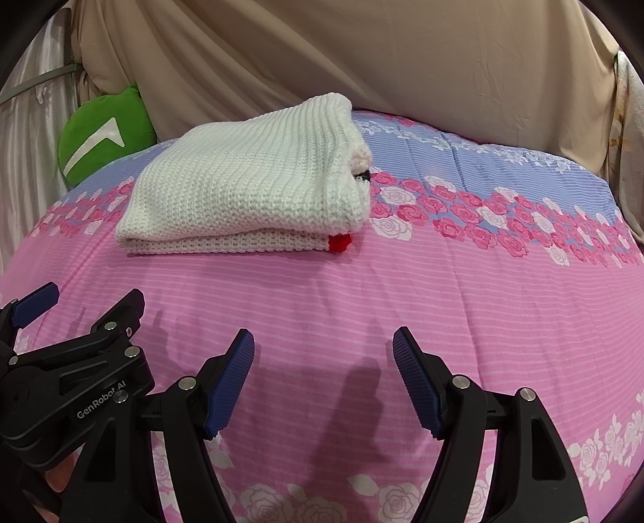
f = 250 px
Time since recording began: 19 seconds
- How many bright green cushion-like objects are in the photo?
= There is one bright green cushion-like object.
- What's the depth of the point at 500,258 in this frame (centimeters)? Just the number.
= 17.2
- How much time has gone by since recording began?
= 19 seconds
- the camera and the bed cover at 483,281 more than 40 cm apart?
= nope
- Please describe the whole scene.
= A folded white knit lies on a bed with a pink and blue floral cover. Behind it are a large beige fabric-covered surface and a green cushion-like object with a white mark. Black gripper arms with dark blue tips reach in from the bottom of the view.
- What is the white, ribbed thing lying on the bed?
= A folded knitted item
